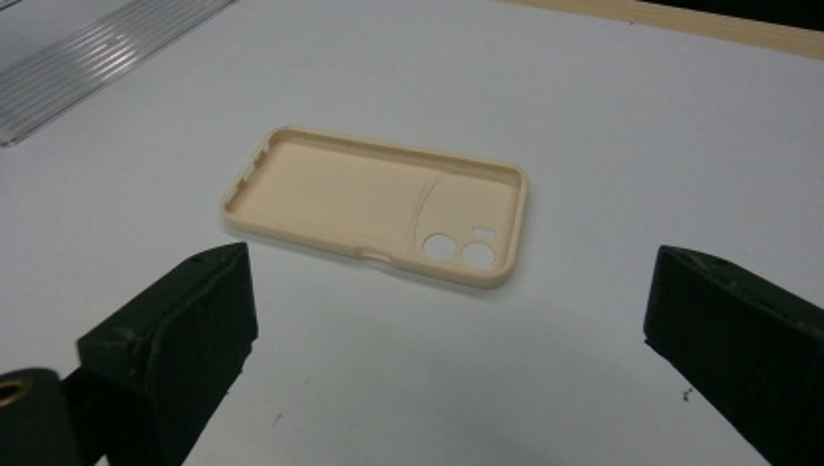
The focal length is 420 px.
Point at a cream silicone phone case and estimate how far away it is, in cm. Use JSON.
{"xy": [416, 208], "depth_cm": 24.3}
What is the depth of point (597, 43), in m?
0.333
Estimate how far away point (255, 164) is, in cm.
26.6
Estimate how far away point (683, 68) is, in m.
0.309
